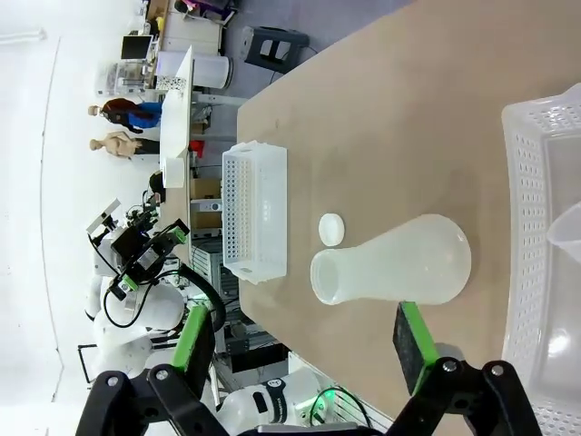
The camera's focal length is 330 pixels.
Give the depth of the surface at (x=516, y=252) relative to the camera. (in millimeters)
210 mm
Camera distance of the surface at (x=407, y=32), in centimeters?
37.1 cm
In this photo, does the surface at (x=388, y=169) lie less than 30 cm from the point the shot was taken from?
no
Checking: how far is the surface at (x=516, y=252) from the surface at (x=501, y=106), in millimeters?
163 mm
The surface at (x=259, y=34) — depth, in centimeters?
190.9 cm
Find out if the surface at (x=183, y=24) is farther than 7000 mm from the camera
no
